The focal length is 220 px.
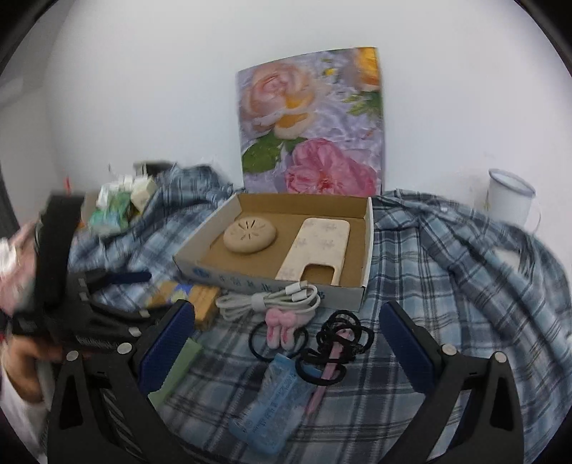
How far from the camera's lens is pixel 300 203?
0.35 meters

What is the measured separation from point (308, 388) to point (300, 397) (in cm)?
1.0

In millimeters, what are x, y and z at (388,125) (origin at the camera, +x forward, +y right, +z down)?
(339, 192, -211)

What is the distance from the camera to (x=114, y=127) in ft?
2.03

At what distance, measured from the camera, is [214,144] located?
0.50 metres

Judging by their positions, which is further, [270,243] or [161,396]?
[270,243]

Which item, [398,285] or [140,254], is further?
[140,254]

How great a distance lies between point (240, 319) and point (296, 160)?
0.987 ft

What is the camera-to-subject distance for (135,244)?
1.129ft

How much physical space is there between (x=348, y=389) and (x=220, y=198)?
0.39 m

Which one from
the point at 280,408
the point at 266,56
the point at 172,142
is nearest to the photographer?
the point at 280,408

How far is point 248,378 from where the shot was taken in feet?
0.50

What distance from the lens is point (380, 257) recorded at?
25.5 cm

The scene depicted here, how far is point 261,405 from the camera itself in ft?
0.35

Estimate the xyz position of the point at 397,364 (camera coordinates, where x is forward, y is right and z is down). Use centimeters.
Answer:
(14.3, 9.3, 10.6)

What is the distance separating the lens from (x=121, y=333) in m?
0.10

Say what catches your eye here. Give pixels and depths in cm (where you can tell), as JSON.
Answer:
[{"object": "coiled white cable", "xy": [272, 303]}, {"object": "blue pouch", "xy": [272, 403], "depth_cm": 10.9}, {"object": "enamel mug", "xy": [511, 200]}, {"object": "shallow cardboard box", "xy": [368, 250], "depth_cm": 21.7}, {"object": "pink bunny hair tie", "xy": [282, 328]}, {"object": "beige phone case", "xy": [318, 246], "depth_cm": 27.5}]

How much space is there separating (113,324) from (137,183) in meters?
0.51
